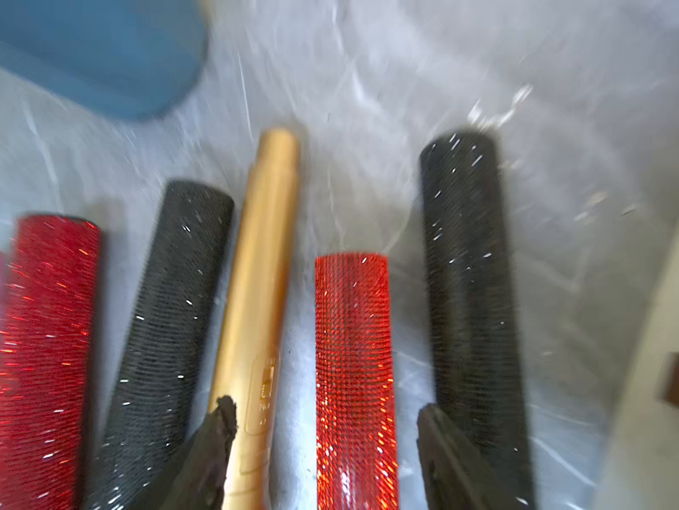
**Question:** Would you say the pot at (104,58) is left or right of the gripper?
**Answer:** Left

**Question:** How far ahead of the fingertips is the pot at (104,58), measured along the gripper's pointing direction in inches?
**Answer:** 4 in

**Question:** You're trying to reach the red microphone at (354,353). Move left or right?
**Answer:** Right

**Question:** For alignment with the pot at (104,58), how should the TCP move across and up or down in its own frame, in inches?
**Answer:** Left by 5 in, then up by 4 in

